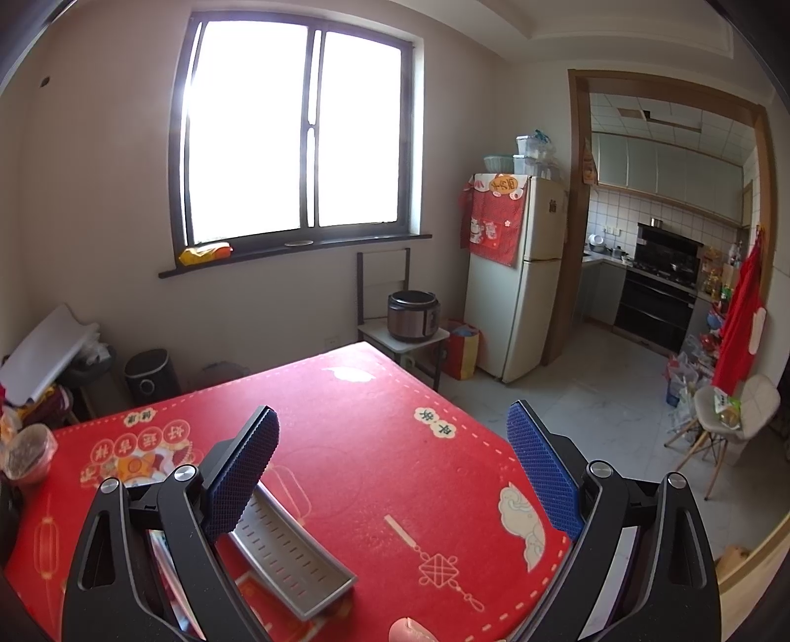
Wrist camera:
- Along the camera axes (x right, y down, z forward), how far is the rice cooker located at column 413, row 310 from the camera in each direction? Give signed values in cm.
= [11.5, -8.6, 150.4]
